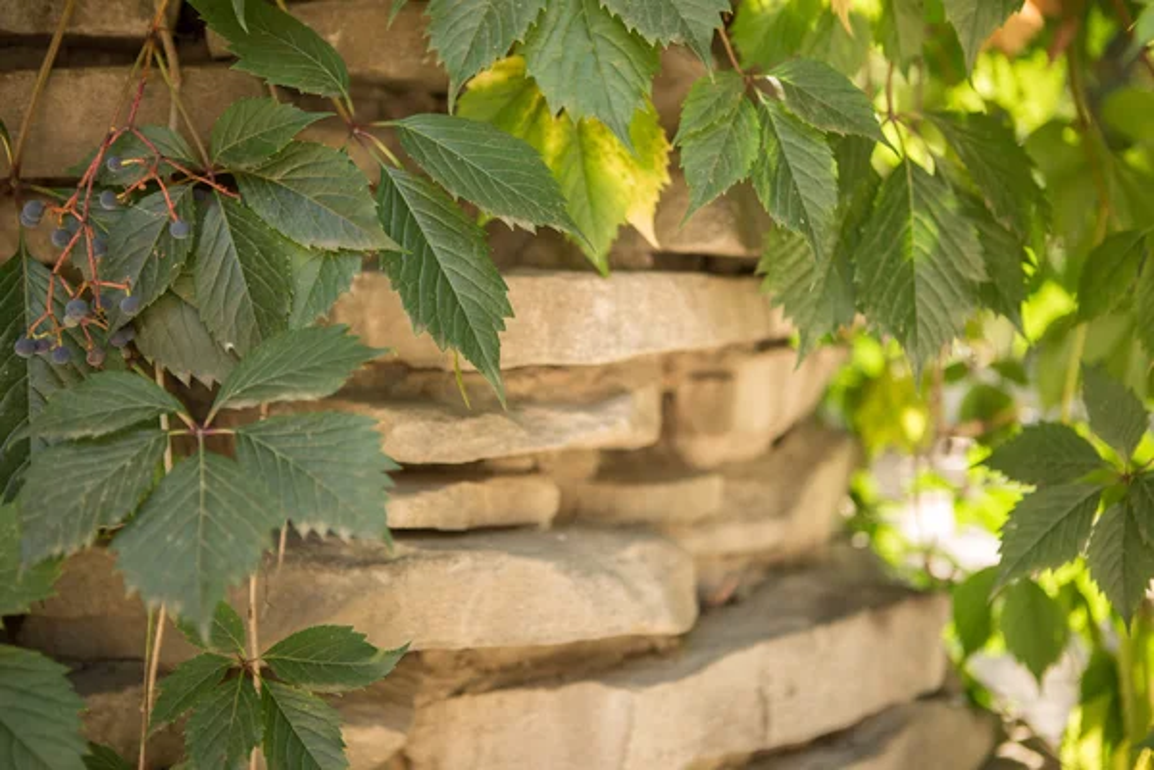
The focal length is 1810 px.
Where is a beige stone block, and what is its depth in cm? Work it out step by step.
Pixel: (412, 593)
Endpoints: (25, 622), (689, 582)
Apparent span = sqrt((689 - 25)^2 + (622 - 582)^2) = 665 px
Real span ≈ 25.0 cm
Depth = focal length * real span / apparent span = 1810 * 25.0 / 665 = 68.0 cm
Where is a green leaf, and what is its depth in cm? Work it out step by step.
Pixel: (445, 272)
Endpoints: (387, 168), (502, 397)
Apparent span = sqrt((502 - 387)^2 + (397 - 168)^2) = 256 px
Real span ≈ 8.5 cm
Depth = focal length * real span / apparent span = 1810 * 8.5 / 256 = 60.1 cm
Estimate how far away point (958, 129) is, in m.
0.690
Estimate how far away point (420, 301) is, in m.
0.597
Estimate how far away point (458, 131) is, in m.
0.607
